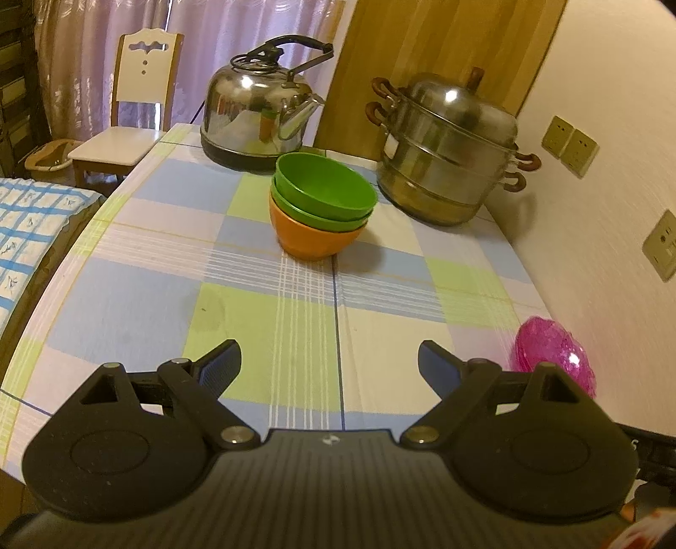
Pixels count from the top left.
Q1. How far away from the viewer does the white chair near (118, 145) sit? Measure in meters. Just the number.
A1. 1.160

Q2. How far away from the viewer does the orange bowl near (310, 238) sit? Measure in meters. Just the number.
A2. 0.417

Q3. How far away from the viewer does the steel steamer pot near (448, 152) sit? Measure in meters. Just the number.
A3. 0.526

Q4. How far away from the viewer does the surface at (219, 185) sit? Measure in meters. Just the number.
A4. 0.539

Q5. How far away from the viewer does the checked tablecloth near (262, 321) sit? Measure in meters. Just the number.
A5. 0.369

